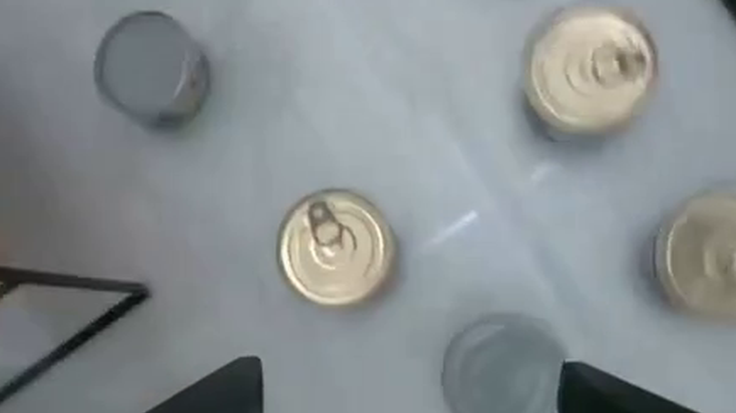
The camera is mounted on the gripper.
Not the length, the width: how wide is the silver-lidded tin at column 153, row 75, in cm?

9.4 cm

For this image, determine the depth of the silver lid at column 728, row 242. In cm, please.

34.6 cm

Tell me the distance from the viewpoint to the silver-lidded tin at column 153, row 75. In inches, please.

17.2 in

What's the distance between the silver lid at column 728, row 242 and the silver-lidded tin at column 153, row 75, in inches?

17.1 in

